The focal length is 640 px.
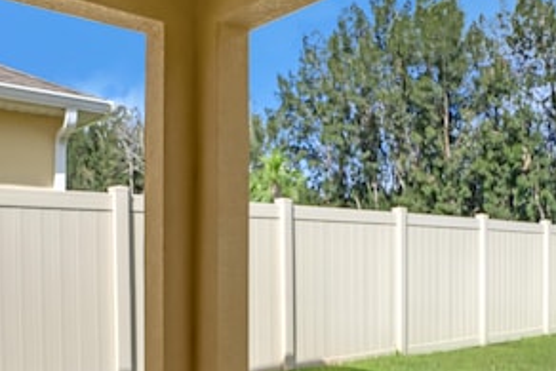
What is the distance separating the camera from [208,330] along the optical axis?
2707mm

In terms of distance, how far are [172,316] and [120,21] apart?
1.25 meters

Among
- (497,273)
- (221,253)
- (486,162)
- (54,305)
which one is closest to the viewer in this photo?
(221,253)

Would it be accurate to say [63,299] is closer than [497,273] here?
Yes

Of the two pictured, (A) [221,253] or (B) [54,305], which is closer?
(A) [221,253]

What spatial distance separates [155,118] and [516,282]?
6.60m

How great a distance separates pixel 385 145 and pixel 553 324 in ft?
24.2

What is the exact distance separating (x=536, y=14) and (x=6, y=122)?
1206 cm

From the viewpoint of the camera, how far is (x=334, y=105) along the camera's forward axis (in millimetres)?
15930

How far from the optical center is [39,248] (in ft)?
15.1

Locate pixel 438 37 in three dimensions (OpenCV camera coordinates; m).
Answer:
(3.63, -3.30, 14.78)

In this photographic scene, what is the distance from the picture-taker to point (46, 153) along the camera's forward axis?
6.18 meters

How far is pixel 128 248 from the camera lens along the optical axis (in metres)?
4.99

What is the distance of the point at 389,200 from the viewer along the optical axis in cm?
1513

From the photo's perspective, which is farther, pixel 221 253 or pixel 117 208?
pixel 117 208

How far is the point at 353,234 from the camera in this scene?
6522 mm

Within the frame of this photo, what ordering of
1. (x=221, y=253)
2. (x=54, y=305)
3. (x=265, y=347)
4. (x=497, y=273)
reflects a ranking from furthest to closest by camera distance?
(x=497, y=273)
(x=265, y=347)
(x=54, y=305)
(x=221, y=253)

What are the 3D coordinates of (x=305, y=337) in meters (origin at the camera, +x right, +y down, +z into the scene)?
(0.27, 1.46, 6.03)

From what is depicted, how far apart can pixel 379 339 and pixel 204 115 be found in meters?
4.51

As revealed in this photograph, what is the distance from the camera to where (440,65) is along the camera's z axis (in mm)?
14775

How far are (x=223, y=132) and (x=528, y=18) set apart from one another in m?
13.4

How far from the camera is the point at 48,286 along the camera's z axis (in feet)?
15.0

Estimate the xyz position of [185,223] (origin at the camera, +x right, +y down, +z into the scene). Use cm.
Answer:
(-40, 17, 279)
